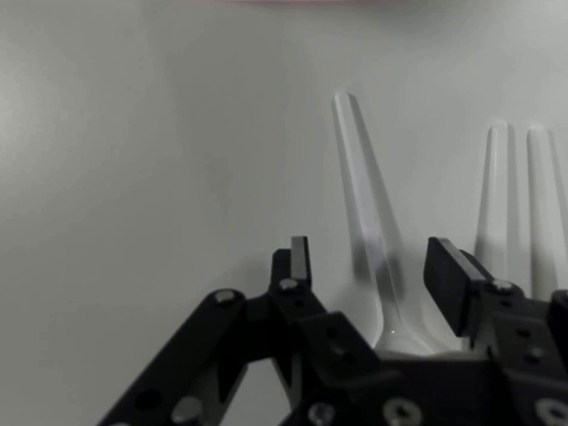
Which sits closer to the camera, the point at (207, 379) or the point at (500, 222), in this frame?
The point at (207, 379).

How far is the point at (307, 113) from me, looking through this camera?
About 18.1cm.

what is distance between the point at (545, 151) and the point at (441, 135)
About 4.4cm.

Looking at this photo, what's the depth of the point at (545, 151)?
About 17.1cm.

From this vantage point, how far off is the point at (441, 135)?
About 17.6cm.

